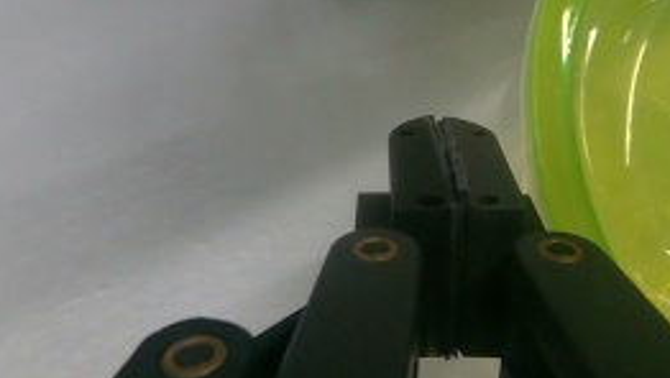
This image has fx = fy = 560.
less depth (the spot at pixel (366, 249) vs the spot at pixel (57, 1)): The spot at pixel (366, 249)
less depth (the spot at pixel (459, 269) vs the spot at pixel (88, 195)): The spot at pixel (459, 269)
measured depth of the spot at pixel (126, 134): 140 millimetres
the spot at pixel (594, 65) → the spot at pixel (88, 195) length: 135 millimetres
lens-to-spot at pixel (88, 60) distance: 143 millimetres
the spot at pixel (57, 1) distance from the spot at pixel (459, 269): 123 millimetres
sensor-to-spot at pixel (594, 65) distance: 148 millimetres
